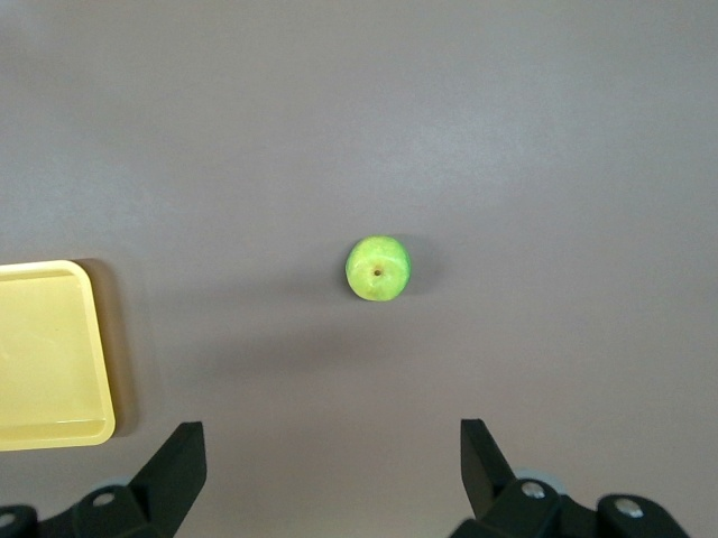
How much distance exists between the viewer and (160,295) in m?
0.601

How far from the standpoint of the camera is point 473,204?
0.556 metres

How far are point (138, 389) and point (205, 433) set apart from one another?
0.381 feet

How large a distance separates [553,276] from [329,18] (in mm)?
432

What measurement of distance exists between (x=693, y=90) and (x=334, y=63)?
436mm

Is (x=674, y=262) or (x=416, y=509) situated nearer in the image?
(x=674, y=262)

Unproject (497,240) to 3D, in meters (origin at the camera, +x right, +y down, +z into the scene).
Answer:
(0.175, -0.039, 0.560)

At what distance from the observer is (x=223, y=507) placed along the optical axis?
64.4 centimetres

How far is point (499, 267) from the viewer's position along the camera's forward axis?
1.855ft

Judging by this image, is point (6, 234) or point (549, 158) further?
point (6, 234)

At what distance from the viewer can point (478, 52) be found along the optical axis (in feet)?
1.732

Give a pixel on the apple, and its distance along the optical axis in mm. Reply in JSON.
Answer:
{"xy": [379, 267], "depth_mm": 512}

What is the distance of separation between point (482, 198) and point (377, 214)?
136mm

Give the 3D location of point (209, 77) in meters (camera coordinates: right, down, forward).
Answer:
(-0.196, -0.248, 0.553)

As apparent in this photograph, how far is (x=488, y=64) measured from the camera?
0.529 m

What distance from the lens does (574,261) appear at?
21.96 inches

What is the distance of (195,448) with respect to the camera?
0.142 metres

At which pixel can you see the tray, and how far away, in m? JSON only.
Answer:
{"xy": [46, 358], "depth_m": 0.619}
